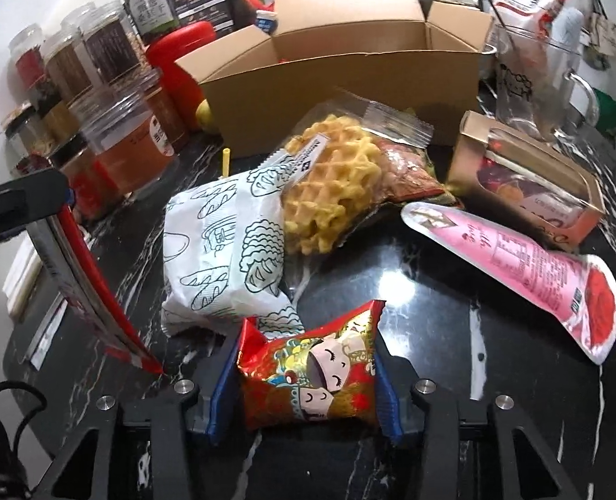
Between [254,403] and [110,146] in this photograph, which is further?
[110,146]

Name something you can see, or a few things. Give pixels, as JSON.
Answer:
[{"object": "glass mug", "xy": [531, 81]}]

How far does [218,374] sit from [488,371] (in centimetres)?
11.6

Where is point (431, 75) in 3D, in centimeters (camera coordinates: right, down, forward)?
(9.0, -12.9, 16.0)

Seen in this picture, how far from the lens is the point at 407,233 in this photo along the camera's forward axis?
0.526 feet

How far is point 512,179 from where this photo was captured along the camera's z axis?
11.9 cm

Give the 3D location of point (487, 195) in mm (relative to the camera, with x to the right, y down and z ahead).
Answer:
(104, -32, 135)

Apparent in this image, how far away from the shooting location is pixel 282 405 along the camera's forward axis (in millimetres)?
88

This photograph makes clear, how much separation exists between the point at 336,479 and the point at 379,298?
92 mm

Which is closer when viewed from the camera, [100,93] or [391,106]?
[391,106]

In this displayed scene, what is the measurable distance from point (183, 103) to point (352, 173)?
29.5 cm

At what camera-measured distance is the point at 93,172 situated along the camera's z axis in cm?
24.1

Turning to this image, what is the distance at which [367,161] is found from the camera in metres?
0.13

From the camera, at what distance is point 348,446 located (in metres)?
0.10

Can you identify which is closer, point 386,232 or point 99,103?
point 386,232

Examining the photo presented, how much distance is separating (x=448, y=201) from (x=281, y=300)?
107 millimetres

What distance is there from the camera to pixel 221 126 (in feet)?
0.78

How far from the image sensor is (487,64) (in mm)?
255
